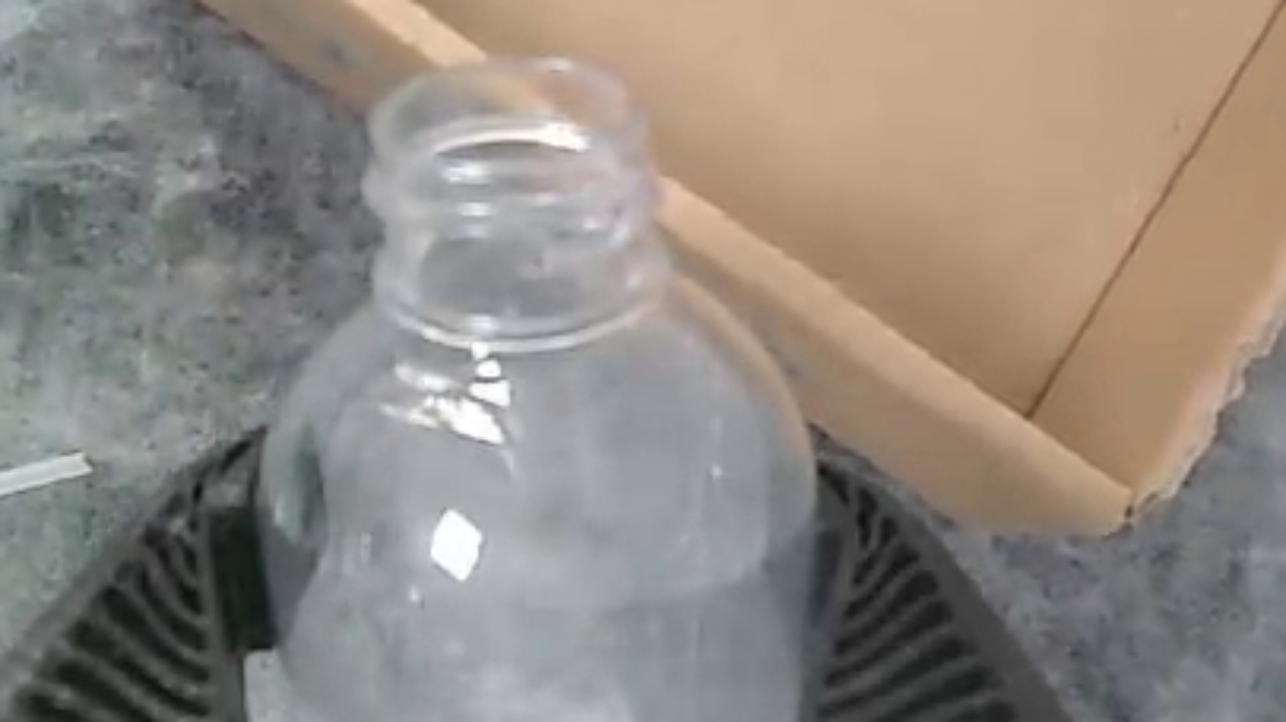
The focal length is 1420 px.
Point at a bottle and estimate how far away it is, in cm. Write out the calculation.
Position in the image: (536, 473)
Edge pixels: (267, 536), (812, 536)
Span in pixels = 812 − 267 = 545 px
Actual span ≈ 4.6 cm
Depth = focal length × actual span / span in pixels = 1420 × 4.6 / 545 = 12.0 cm
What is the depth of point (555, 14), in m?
0.223
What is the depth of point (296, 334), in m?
0.209
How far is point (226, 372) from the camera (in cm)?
20.7
